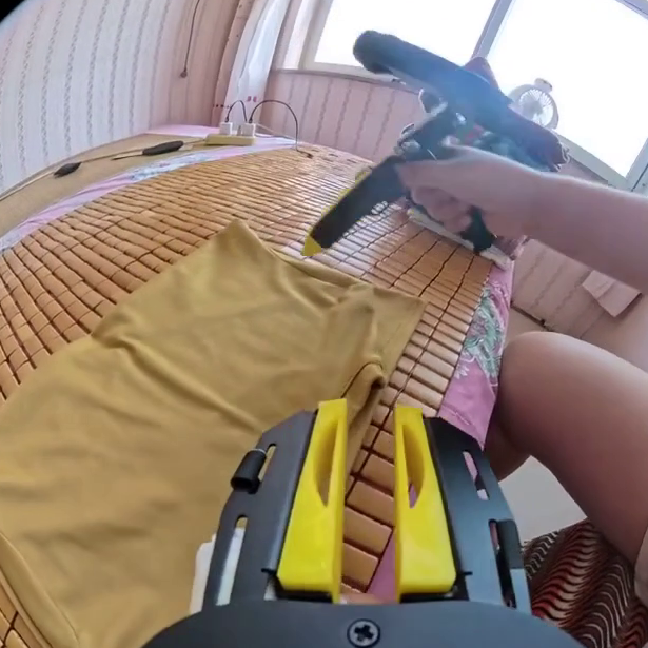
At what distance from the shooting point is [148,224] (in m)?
0.537

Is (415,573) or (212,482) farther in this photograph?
(212,482)

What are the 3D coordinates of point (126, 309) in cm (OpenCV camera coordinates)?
(-24.9, -3.1, 34.1)

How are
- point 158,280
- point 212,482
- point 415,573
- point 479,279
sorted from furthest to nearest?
point 479,279 → point 158,280 → point 212,482 → point 415,573

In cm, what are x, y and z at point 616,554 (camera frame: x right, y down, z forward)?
(36.7, 26.8, 16.6)

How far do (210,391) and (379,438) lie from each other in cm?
16.4

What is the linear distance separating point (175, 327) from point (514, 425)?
1.557 feet

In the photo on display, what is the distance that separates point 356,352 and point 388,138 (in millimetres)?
1930

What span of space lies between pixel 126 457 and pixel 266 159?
106.5cm

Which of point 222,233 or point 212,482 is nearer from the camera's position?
point 212,482

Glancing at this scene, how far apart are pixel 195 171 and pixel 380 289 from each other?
2.540 feet

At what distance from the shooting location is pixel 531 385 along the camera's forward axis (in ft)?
1.109

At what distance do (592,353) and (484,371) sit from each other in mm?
162

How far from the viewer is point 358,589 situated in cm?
15.3

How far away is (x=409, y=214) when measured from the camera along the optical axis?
0.709 metres

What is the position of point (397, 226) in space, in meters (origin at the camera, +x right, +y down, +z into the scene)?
(0.157, -0.227, 0.653)

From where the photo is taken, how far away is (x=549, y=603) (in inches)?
7.19

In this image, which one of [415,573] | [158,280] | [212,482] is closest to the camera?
[415,573]

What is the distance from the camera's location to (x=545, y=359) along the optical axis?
333 millimetres

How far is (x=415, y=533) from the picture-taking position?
58 mm

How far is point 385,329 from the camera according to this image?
0.364m

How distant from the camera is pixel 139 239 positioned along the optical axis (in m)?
0.487

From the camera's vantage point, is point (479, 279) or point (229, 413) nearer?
point (229, 413)
